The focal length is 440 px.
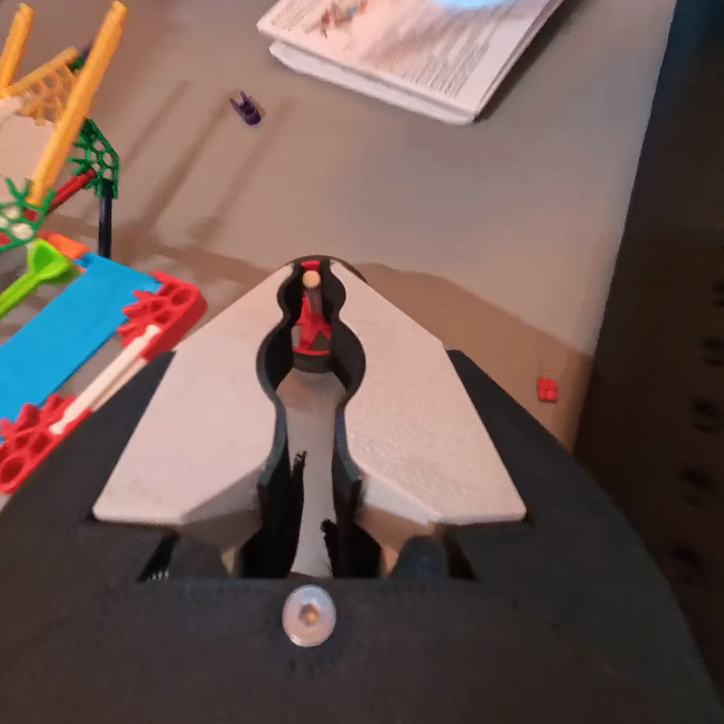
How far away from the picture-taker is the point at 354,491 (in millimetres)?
74

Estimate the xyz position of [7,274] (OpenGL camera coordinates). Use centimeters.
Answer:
(-20.3, 5.1, -22.4)

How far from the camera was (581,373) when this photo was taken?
0.590ft

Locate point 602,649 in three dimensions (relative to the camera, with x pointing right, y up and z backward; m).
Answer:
(0.026, -0.032, -0.058)

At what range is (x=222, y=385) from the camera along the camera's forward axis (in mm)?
84

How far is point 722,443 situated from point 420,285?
0.367 feet

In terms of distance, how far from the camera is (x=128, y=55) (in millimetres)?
271

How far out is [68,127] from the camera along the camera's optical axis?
5.59 inches

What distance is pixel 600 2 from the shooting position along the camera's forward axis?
0.769 feet

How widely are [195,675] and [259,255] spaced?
188 mm

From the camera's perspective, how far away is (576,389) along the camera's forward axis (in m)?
0.18

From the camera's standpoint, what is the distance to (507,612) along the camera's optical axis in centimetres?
5.5

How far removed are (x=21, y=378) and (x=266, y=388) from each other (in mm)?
83

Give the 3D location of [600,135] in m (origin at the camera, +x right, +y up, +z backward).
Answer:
(0.111, 0.110, -0.210)

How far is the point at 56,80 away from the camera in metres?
0.16
